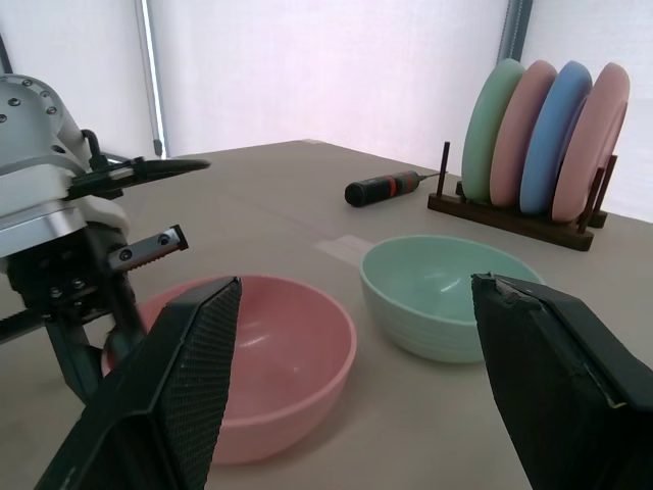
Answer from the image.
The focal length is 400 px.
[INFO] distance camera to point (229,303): 9.1cm.
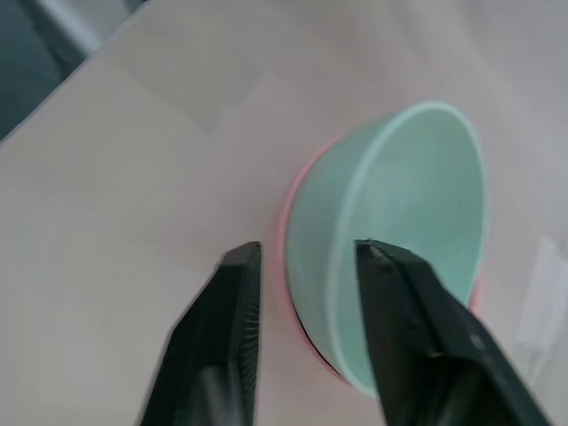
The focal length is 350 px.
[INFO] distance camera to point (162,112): 19.0cm.
